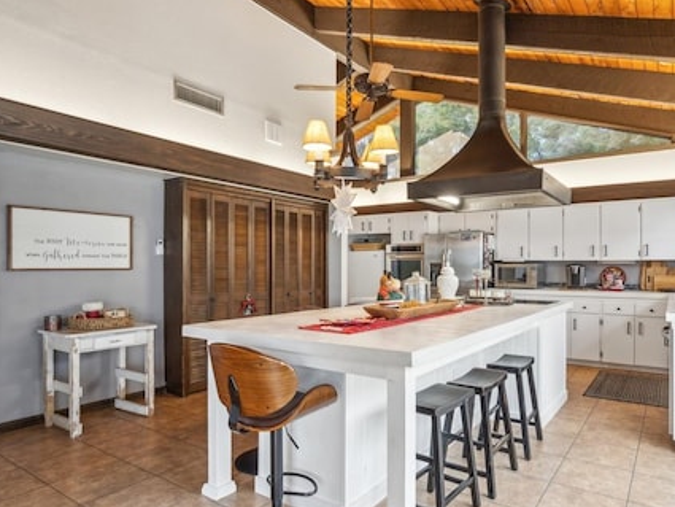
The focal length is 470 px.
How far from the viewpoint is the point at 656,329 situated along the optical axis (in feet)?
16.6

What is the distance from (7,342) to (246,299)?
6.96 ft

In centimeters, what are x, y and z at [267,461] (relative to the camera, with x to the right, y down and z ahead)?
(-37, 116, 264)

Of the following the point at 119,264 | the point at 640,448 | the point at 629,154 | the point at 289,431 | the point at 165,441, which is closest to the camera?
the point at 289,431

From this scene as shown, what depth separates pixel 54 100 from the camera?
4073 mm

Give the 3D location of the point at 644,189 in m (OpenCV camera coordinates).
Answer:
(3.72, -0.77, 5.34)

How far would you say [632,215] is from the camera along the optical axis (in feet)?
17.9

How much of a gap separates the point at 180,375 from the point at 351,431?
9.83 feet

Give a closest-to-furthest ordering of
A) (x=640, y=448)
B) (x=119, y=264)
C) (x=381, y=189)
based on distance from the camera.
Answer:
(x=640, y=448), (x=119, y=264), (x=381, y=189)

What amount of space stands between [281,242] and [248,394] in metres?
4.05

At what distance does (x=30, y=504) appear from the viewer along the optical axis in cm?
268

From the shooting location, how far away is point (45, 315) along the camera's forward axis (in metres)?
4.25

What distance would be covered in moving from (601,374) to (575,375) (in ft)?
1.03

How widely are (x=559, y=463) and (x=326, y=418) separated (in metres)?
1.63

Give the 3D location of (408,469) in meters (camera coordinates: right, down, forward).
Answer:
(0.30, 0.88, 1.86)

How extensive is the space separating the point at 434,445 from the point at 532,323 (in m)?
1.37

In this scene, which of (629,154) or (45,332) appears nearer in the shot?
(45,332)

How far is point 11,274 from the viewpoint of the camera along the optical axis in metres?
4.10

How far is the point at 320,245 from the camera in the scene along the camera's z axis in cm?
663

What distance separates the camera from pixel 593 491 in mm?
2436

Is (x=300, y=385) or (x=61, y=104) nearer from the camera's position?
(x=300, y=385)

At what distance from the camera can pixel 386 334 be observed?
2.25 meters

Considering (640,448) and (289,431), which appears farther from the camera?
(640,448)
